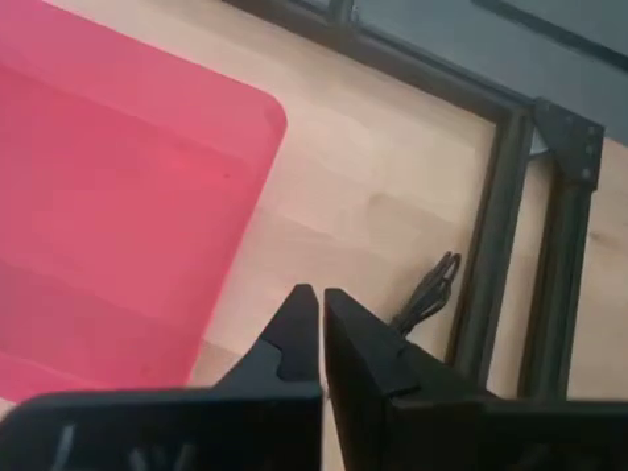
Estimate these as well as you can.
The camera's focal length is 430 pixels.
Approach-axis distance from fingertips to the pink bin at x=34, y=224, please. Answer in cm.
14.6 cm
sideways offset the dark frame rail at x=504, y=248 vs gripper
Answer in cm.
14.0 cm right
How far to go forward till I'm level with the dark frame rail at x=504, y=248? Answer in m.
0.176 m
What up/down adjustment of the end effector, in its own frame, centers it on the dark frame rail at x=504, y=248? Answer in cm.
5.6 cm down
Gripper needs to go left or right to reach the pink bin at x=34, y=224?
left
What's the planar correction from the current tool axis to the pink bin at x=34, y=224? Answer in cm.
16.1 cm left, then 2.8 cm down
